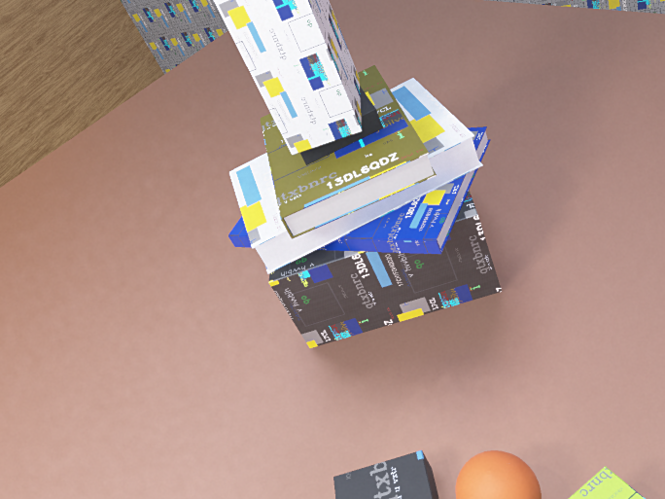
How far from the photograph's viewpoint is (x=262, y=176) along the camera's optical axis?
642 millimetres

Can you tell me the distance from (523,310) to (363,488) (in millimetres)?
219

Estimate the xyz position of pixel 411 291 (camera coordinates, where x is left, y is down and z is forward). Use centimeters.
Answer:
(-7.4, 3.9, 61.2)

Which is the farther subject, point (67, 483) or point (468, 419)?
point (67, 483)

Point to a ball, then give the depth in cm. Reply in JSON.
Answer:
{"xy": [498, 494], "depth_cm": 42.3}

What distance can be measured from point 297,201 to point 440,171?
0.423 feet

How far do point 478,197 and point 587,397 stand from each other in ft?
0.92

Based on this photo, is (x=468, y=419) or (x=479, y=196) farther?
(x=479, y=196)

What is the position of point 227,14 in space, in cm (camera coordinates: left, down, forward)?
(7.6, -17.1, 47.9)

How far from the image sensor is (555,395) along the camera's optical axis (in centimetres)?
51.9

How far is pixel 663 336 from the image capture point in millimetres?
522

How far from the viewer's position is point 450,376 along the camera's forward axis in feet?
1.87

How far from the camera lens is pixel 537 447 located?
0.49 m

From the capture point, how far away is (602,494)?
413 millimetres

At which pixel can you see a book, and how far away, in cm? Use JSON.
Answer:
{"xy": [347, 166], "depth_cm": 55.1}

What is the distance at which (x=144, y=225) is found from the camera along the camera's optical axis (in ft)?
3.19

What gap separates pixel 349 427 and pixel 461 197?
222mm

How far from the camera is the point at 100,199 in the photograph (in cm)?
109.1

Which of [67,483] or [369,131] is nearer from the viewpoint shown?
[369,131]
